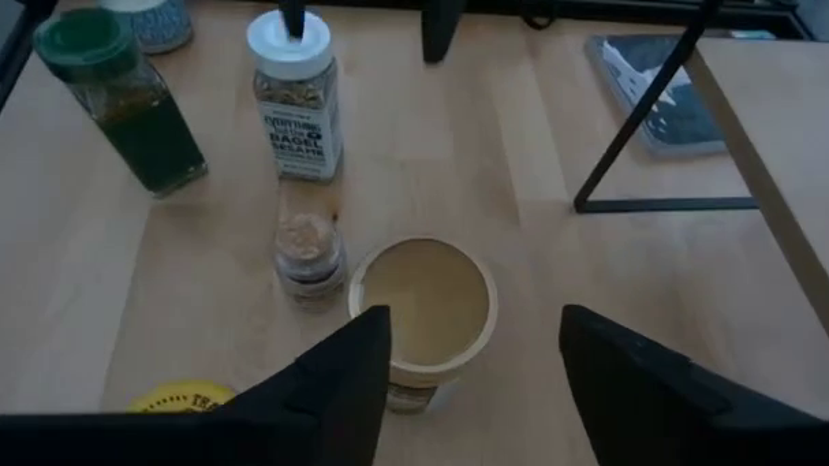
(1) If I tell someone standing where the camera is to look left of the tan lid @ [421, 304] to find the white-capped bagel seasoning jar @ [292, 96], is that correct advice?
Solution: yes
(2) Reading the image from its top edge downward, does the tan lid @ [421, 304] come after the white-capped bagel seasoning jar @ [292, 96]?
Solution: yes
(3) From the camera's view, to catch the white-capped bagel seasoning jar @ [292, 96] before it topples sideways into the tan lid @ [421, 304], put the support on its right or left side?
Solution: right
